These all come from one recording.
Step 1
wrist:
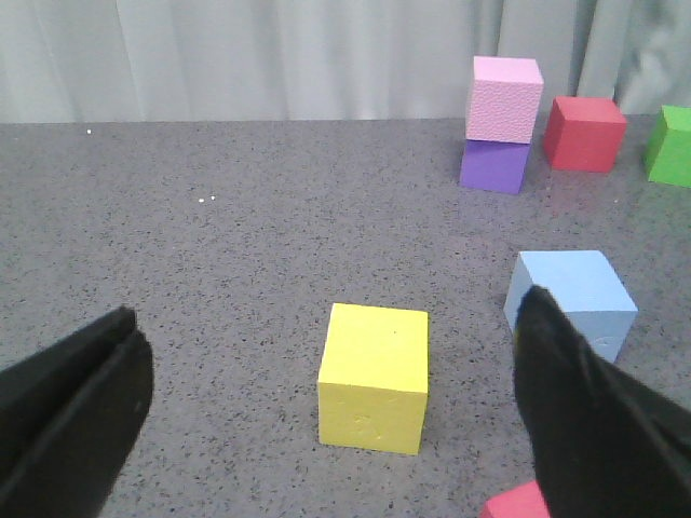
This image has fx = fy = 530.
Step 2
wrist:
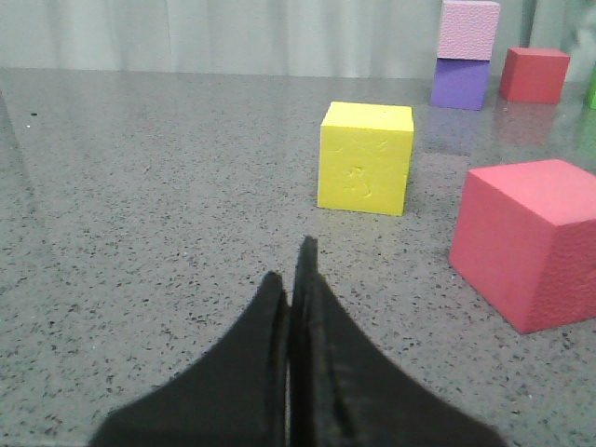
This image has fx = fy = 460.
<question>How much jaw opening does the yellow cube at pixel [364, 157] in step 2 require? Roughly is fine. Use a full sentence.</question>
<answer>The physical width of the yellow cube at pixel [364, 157] in step 2 comes out to 6 centimetres.</answer>
